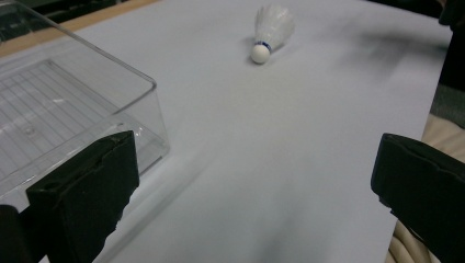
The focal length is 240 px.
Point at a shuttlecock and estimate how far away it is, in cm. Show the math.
Location: (271, 30)
Edge pixels: (255, 32), (289, 38)
Size in pixels = √((289 - 255)² + (38 - 32)²) = 35 px
Physical size ≈ 5.3 cm
Distance from the camera = focal length × physical size / size in pixels = 240 × 5.3 / 35 = 36.3 cm
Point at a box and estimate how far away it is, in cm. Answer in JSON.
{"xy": [66, 110], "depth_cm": 26.4}
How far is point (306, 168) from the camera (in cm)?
22.4
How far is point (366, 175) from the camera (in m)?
0.220
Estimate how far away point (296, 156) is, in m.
0.233
